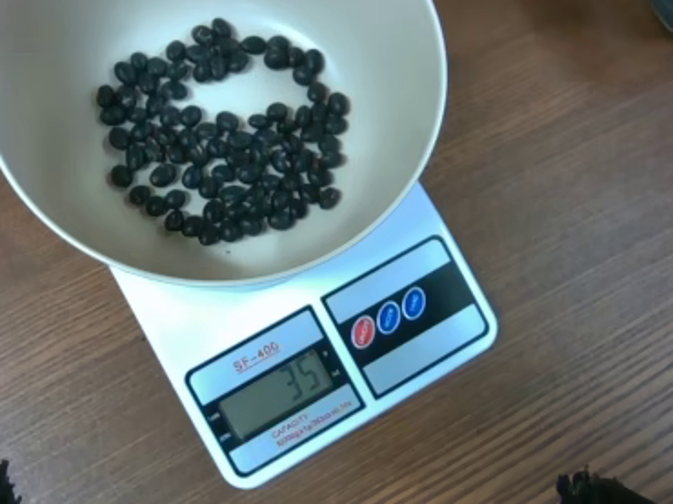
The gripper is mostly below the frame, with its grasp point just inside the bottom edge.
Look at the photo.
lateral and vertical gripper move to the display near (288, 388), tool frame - 0.007 m to the left, 0.090 m down
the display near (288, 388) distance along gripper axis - 0.160 m
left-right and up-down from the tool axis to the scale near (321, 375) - 0.008 m to the right, 0.086 m down
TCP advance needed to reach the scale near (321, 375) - 0.164 m
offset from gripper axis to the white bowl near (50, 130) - 0.104 m to the left, 0.026 m up
